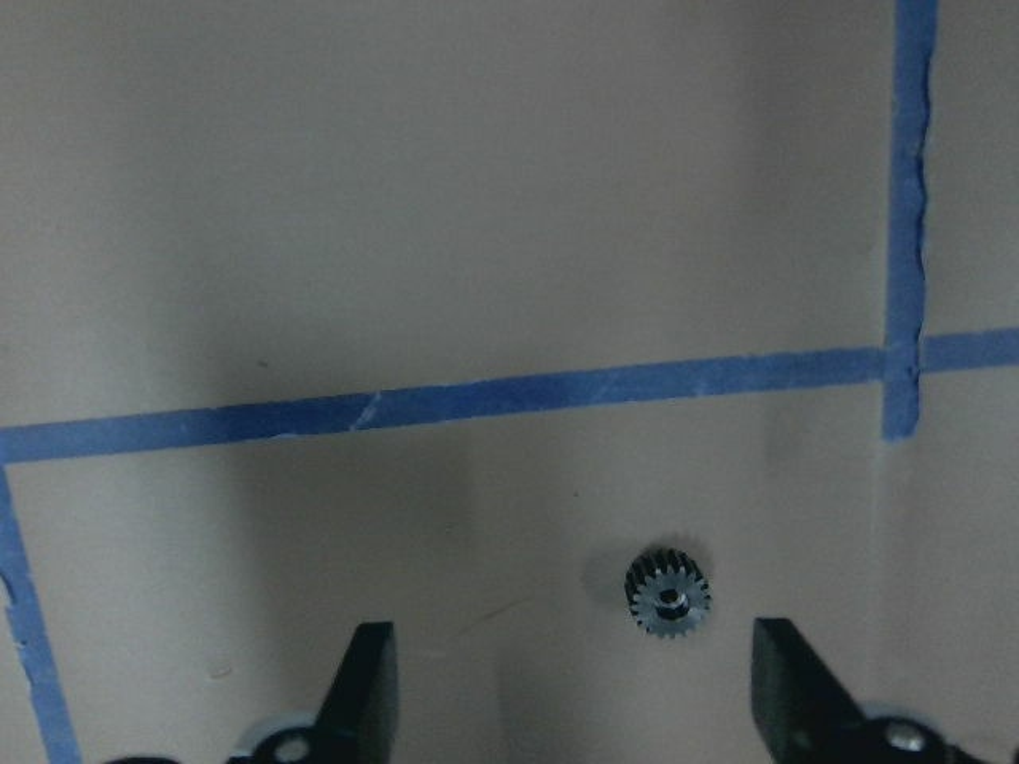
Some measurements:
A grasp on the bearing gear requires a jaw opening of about 0.9 in.
